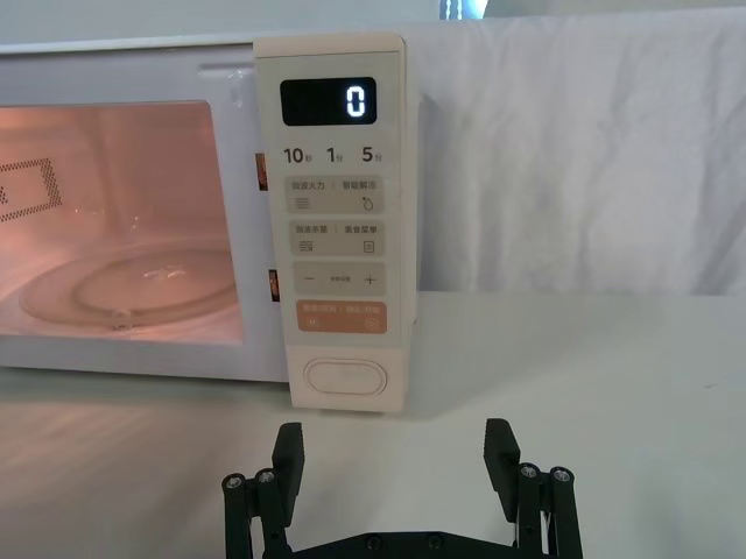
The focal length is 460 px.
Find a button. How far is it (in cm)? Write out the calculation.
Position in the image: (345, 379)
Endpoints: (303, 375), (386, 379)
Size in pixels = sqrt((386 - 303)^2 + (379 - 375)^2) = 83 px
Physical size ≈ 5.7 cm
Depth = focal length * physical size / size in pixels = 460 * 5.7 / 83 = 31.6 cm
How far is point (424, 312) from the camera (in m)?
0.495
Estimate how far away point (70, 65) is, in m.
0.256
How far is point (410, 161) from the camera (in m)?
0.274
